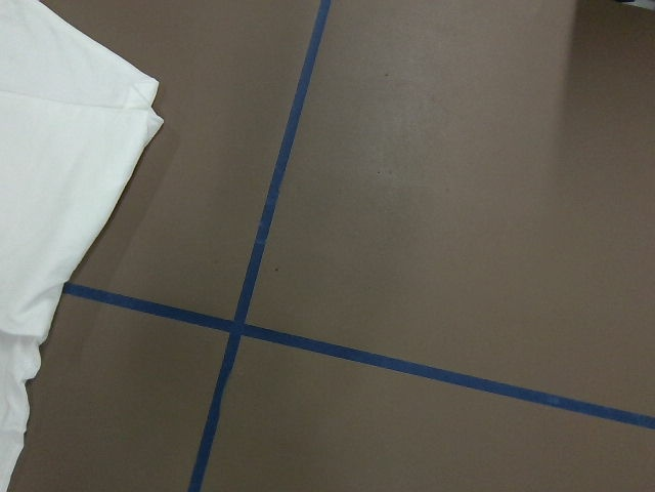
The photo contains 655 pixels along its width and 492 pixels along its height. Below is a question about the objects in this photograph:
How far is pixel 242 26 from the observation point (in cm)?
46.4

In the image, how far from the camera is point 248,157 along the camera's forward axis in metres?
0.440

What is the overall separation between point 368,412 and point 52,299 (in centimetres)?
28.3

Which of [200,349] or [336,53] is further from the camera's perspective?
[336,53]

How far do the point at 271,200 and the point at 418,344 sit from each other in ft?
0.602

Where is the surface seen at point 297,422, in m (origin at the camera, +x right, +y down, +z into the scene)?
(-0.026, 0.150, 0.398)

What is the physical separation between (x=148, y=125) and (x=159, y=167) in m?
0.038

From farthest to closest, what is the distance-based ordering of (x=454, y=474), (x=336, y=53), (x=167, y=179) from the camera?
(x=336, y=53), (x=167, y=179), (x=454, y=474)

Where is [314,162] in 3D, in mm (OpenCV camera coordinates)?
(-13, -76, 441)

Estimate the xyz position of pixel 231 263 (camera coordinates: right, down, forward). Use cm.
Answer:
(-8.6, 1.7, 42.1)

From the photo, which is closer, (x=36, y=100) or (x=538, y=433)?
(x=538, y=433)

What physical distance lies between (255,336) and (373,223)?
14.5 cm

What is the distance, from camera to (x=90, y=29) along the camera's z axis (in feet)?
1.504

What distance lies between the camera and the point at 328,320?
41.5 cm

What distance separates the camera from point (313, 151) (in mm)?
443

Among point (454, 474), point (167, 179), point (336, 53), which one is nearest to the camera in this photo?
point (454, 474)

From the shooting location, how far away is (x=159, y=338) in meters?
0.407

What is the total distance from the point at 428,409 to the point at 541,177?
0.237 metres

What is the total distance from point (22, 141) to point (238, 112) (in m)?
0.200

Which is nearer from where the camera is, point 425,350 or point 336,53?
point 425,350

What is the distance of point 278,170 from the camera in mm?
438

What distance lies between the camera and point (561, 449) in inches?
15.81

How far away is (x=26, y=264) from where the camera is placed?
40.0 centimetres
